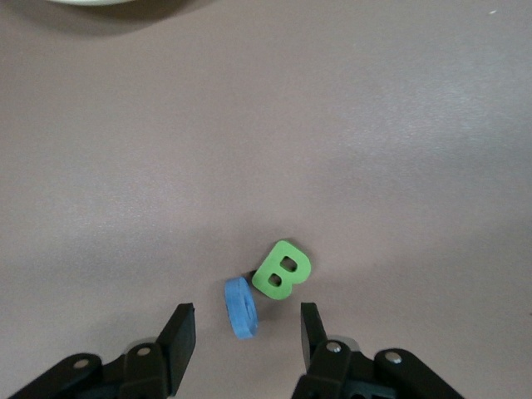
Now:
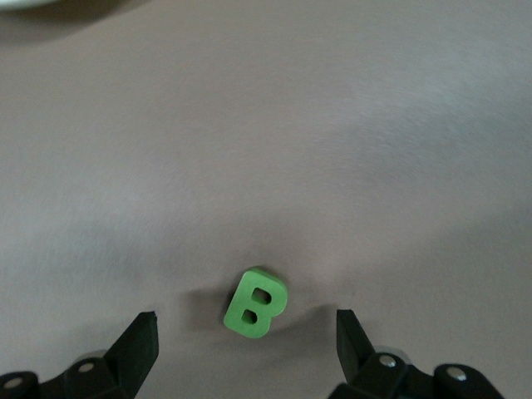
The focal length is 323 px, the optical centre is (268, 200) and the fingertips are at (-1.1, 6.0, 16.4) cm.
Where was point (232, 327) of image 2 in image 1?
[258, 287]
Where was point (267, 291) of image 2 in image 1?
[294, 260]
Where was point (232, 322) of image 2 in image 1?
[259, 282]
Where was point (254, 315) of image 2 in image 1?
[279, 279]
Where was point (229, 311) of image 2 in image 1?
[257, 273]
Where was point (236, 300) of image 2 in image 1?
[266, 264]
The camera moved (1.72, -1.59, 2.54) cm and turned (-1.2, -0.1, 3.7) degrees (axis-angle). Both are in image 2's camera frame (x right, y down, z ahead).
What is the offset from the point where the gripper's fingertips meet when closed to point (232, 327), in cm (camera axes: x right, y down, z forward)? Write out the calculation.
Same point in image 1: (258, 287)
Lens distortion: small
With the camera's turn undone = (258, 287) rotated by (1.2, 0.1, -3.7) degrees = (264, 280)
Shift in y = 280 - 327 = -47 px
Pixels from centre = 280 - 200 = 80 px
Depth = (focal length * move down - pixels from centre * move ahead) / shift = (323 * (-1.59) - 80 * 2.54) / (-47) = (-513.57 - 203.2) / (-47) = -716.77 / (-47) = 15.3 cm
Right of the camera = (x - centre x) * depth / focal length = (232 - 268) * 15.3 / 323 = -1.7 cm
Down from the camera = (y - centre y) * depth / focal length = (327 - 200) * 15.3 / 323 = 6.0 cm
Offset = (right, down, depth) - fingertips = (-1.7, 6.0, 15.3) - (-1.1, 6.0, 16.4) = (-0.6, 0.0, -1.1) cm
Would the fingertips close on that exact spot? yes
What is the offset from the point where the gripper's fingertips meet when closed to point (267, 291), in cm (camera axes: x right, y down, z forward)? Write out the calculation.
Same point in image 1: (294, 260)
Lens distortion: small
With the camera's turn undone = (294, 260) rotated by (1.2, 0.1, -3.7) degrees = (298, 251)
Shift in y = 251 - 291 = -40 px
Pixels from centre = 251 - 200 = 51 px
Depth = (focal length * move down - pixels from centre * move ahead) / shift = (323 * (-1.59) - 51 * 2.54) / (-40) = (-513.57 - 129.54) / (-40) = -643.11 / (-40) = 16.1 cm
Right of the camera = (x - centre x) * depth / focal length = (267 - 268) * 16.1 / 323 = 0.0 cm
Down from the camera = (y - centre y) * depth / focal length = (291 - 200) * 16.1 / 323 = 4.5 cm
Offset = (right, down, depth) - fingertips = (0.0, 4.5, 16.1) - (-1.1, 6.0, 16.4) = (1.1, -1.5, -0.3) cm
Would the fingertips close on that exact spot? maybe
